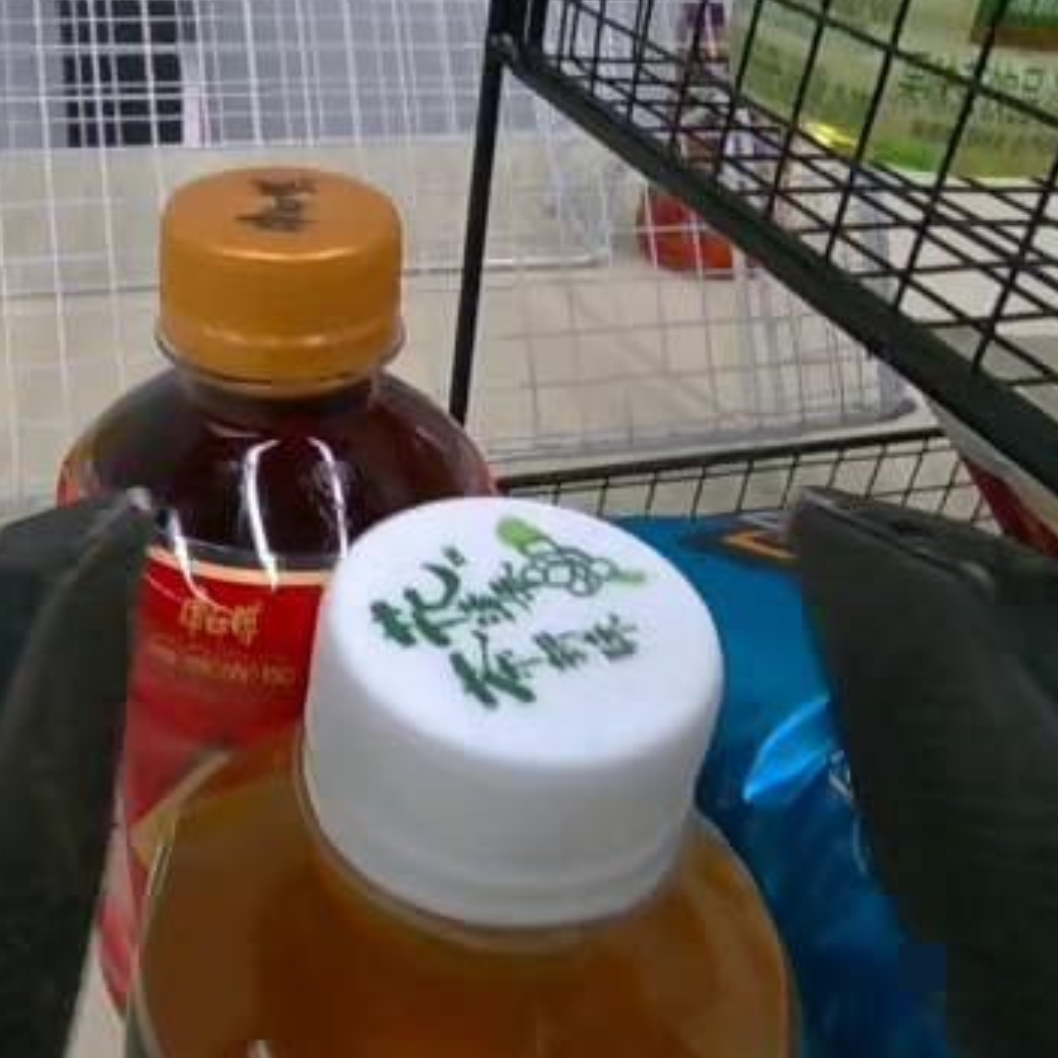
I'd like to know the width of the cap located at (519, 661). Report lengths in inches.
1.1 inches

